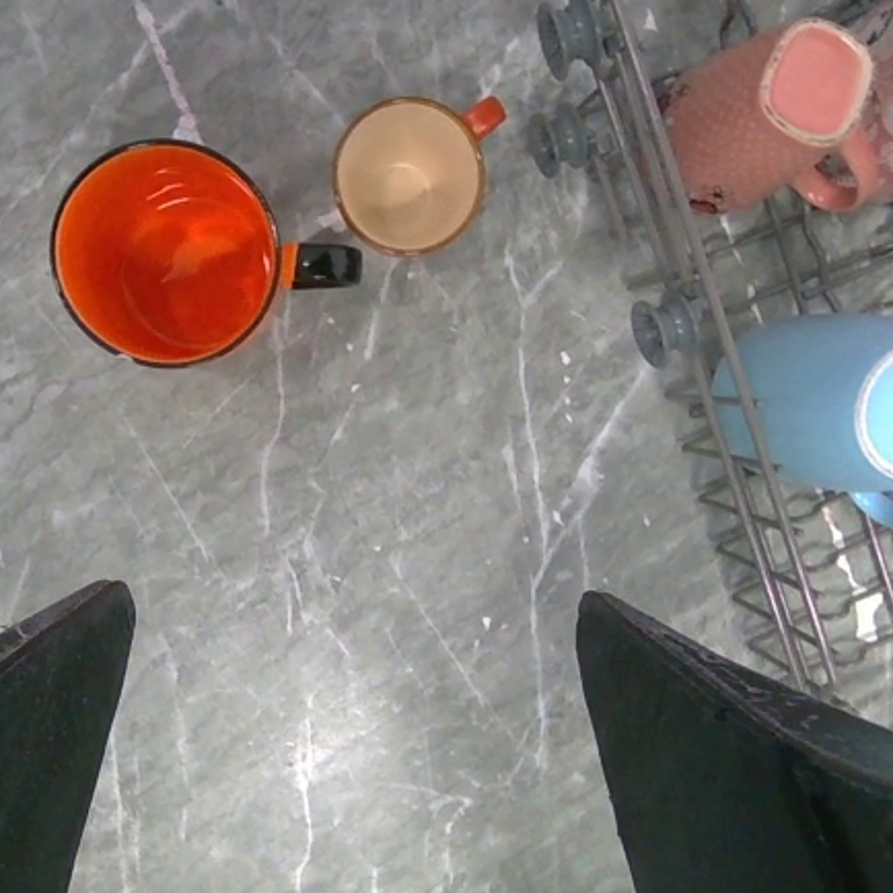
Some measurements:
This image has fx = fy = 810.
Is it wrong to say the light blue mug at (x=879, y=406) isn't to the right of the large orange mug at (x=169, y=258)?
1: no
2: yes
2
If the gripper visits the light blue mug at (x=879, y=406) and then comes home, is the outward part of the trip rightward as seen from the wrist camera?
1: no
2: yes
2
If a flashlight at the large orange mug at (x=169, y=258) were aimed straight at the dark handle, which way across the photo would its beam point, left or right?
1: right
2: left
1
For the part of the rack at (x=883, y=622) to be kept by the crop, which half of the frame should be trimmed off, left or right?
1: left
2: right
1
